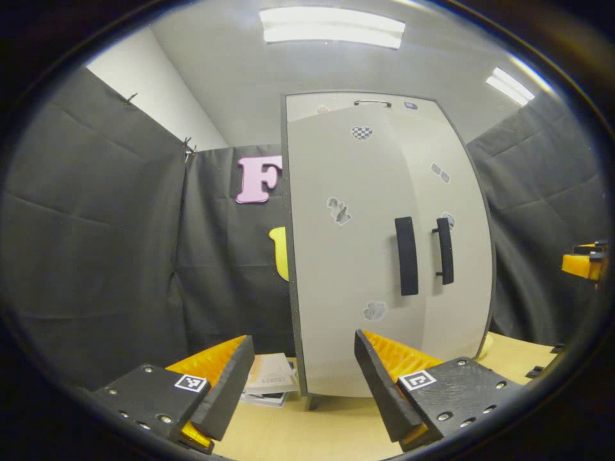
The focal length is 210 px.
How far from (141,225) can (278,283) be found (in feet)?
2.576

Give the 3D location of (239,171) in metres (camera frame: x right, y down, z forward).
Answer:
(-0.429, -0.434, 1.215)

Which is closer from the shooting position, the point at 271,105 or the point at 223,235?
the point at 223,235

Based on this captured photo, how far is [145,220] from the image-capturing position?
2.510 ft

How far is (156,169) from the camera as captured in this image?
34.03 inches

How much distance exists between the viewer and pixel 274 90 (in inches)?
78.98

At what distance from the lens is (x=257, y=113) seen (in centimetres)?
239.6

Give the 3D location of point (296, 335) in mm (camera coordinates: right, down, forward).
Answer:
(-23, 288, 437)

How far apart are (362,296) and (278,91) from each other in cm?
274.4

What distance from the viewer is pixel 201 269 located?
1.005 meters

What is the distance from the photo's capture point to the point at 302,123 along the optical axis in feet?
1.717

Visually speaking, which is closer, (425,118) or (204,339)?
(425,118)

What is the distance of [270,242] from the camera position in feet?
3.647

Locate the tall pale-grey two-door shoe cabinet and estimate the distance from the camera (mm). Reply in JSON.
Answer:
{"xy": [380, 256], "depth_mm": 436}

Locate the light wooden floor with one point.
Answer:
[336, 428]

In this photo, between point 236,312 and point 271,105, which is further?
point 271,105

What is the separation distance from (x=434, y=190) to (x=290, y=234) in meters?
0.407

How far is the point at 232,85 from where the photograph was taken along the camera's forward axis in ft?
5.902

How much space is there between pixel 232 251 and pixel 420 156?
1.011 m
